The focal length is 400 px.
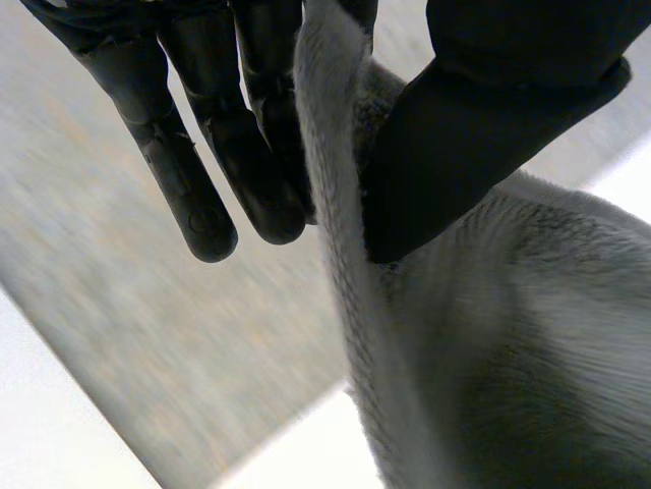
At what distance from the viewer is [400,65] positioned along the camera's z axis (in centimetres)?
69.2

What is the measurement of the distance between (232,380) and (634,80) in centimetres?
91.5

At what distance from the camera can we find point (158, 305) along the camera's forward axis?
0.635m

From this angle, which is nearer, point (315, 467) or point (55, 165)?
point (315, 467)

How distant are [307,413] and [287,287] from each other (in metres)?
0.209

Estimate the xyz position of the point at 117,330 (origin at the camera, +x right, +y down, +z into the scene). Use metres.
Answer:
(-0.330, 0.131, 0.626)

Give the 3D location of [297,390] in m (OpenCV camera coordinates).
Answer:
(-0.048, 0.237, 0.661)

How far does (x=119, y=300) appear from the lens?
62.7 cm

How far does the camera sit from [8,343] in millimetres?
574

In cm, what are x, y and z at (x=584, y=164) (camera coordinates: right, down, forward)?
(48.0, -15.5, 73.7)

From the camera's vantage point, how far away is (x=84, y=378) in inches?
24.35

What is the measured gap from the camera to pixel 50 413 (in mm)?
576

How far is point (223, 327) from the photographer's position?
25.49 inches

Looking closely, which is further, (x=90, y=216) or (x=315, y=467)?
(x=90, y=216)

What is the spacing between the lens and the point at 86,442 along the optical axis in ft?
1.886

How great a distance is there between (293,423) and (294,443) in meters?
0.061

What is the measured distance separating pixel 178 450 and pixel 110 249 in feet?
1.115

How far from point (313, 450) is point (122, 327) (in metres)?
0.351

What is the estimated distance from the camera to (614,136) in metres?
0.746

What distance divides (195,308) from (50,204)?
275mm

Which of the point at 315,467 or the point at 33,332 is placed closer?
the point at 315,467
